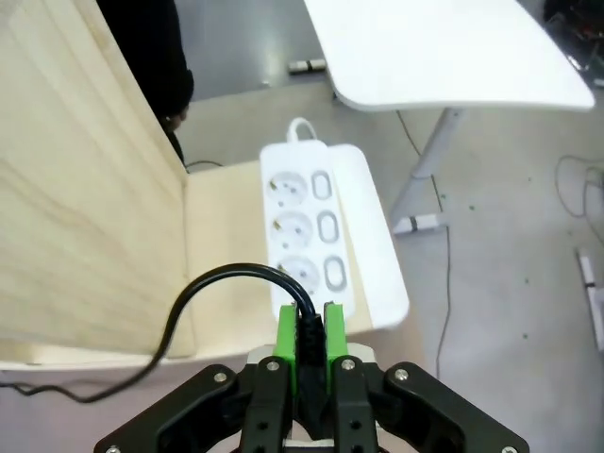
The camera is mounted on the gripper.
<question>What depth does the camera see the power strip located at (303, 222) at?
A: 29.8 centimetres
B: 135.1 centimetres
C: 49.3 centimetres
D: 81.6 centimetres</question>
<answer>A</answer>
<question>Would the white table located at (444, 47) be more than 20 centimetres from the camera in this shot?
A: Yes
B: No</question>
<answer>A</answer>
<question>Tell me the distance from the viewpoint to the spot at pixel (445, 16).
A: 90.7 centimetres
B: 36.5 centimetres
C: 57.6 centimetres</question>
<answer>C</answer>
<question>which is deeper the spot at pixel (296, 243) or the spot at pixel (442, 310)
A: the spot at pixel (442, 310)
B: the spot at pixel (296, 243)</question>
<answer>A</answer>
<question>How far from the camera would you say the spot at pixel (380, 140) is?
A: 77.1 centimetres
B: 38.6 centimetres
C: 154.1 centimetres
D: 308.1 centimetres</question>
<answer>C</answer>
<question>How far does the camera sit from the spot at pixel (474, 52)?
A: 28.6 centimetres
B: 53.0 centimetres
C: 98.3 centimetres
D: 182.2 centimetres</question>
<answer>B</answer>
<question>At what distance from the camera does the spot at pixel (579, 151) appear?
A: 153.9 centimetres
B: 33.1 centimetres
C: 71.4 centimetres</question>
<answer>A</answer>
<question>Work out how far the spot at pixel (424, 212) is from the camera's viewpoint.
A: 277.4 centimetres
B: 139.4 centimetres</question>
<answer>B</answer>
